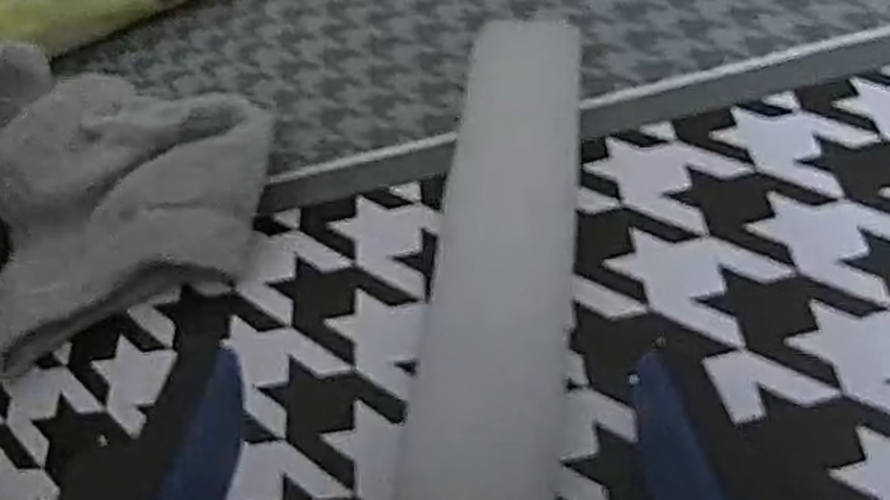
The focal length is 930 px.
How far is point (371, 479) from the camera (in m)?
0.13
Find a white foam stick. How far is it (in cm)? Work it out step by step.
Pixel: (497, 289)
Endpoints: (431, 283), (573, 299)
Apparent size = √((573 − 431)² + (299 − 283)²) = 143 px
True size ≈ 2.3 cm
Distance = focal length × true size / apparent size = 930 × 2.3 / 143 = 15.0 cm
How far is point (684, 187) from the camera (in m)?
0.16
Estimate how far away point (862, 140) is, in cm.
15.2
